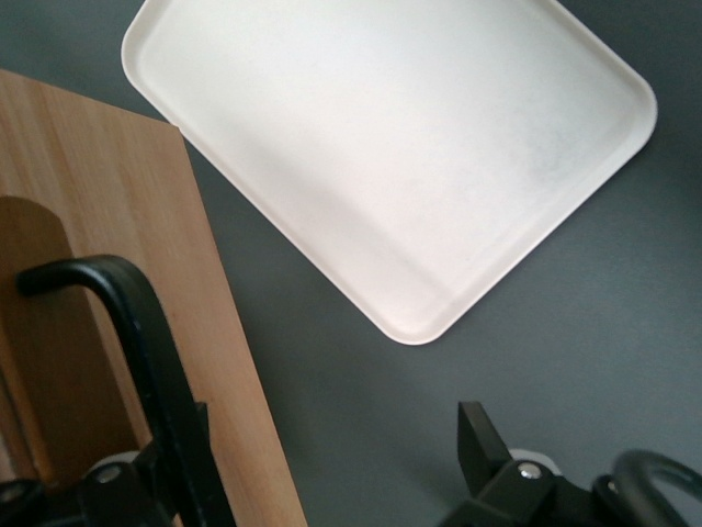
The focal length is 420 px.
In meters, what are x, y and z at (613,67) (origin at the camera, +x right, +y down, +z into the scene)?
(0.186, -0.142, 0.302)

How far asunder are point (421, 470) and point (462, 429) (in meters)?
0.298

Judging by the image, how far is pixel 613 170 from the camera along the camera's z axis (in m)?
0.311

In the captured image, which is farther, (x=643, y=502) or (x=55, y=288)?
(x=55, y=288)

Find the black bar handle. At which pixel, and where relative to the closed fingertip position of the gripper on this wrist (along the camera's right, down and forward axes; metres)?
(133,331), offset (-0.047, -0.036, -0.049)

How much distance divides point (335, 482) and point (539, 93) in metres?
0.388

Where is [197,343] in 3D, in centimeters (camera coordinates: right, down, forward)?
(-7.1, 3.5, 18.8)

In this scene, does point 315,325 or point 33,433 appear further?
point 315,325

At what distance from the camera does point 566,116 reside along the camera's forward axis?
31.6 cm

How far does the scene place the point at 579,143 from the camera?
1.039ft

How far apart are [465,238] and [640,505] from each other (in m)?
0.273

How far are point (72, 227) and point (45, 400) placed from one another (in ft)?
0.188

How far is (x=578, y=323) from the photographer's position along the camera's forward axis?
0.338 m

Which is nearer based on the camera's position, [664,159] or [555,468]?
[664,159]

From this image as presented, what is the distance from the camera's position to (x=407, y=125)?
13.45 inches

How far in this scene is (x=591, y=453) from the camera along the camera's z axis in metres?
0.352

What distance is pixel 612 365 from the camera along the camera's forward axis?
33.8 centimetres

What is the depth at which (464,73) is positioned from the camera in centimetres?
32.7
